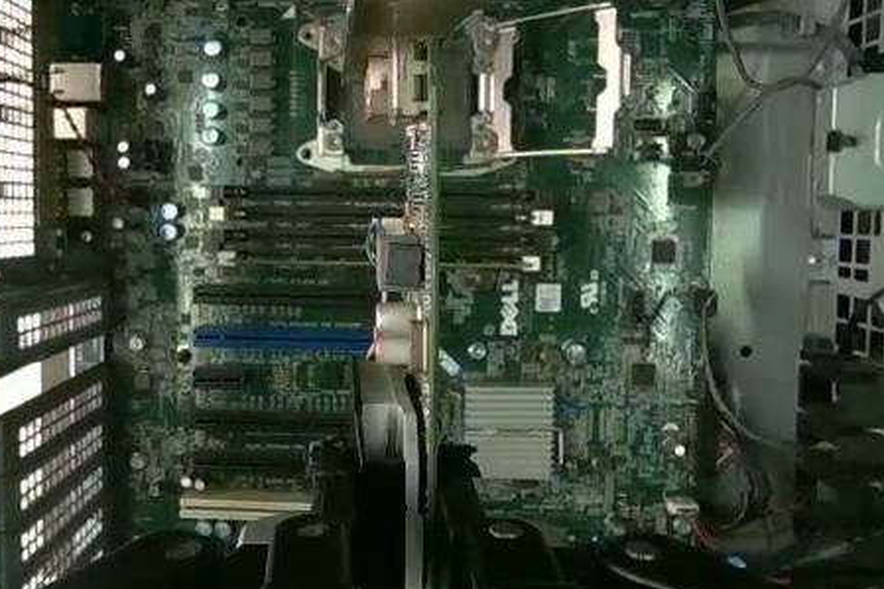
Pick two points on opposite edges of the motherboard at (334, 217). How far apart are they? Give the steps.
Physical size ≈ 29.3 cm
Edges: (85, 217), (707, 217)
Size in the image = 707 − 85 = 622 px
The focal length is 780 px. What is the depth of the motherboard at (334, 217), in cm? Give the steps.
Distance = focal length × physical size / size in the image = 780 × 29.3 / 622 = 36.7 cm
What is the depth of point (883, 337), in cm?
33.0
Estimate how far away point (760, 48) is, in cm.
36.9
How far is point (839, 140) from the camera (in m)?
0.276
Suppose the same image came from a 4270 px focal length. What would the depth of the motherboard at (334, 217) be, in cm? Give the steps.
Distance = focal length × physical size / size in the image = 4270 × 29.3 / 622 = 201.1 cm
